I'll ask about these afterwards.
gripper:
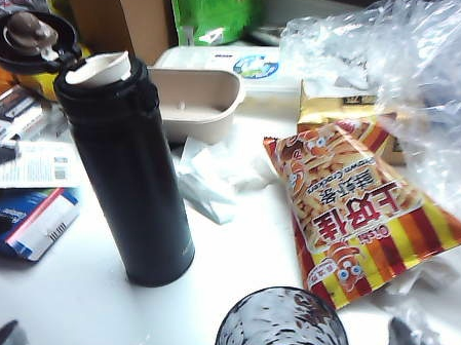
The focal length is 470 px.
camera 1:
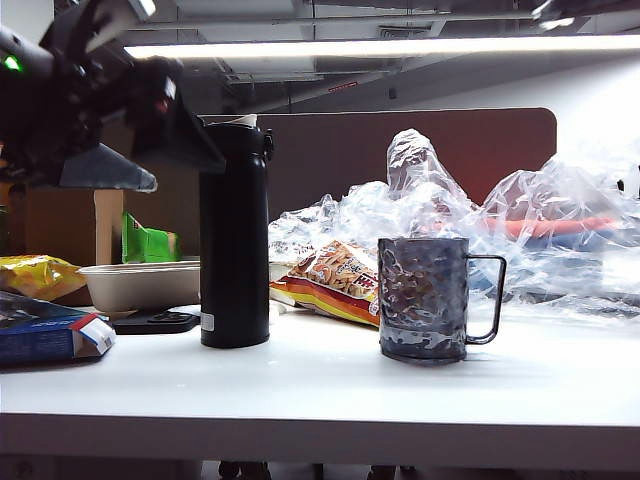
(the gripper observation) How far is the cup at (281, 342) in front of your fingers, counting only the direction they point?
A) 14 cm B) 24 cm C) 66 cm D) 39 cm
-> A) 14 cm
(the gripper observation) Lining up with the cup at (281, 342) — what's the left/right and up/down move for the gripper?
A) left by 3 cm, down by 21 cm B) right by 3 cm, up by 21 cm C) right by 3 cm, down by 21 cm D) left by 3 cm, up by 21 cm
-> C) right by 3 cm, down by 21 cm
